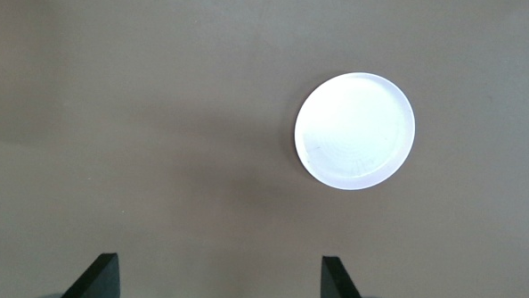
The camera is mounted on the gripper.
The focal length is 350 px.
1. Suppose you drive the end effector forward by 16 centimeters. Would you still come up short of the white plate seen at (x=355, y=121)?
Yes.
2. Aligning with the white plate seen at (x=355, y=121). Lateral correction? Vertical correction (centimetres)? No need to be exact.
Right by 19 centimeters, up by 4 centimeters.
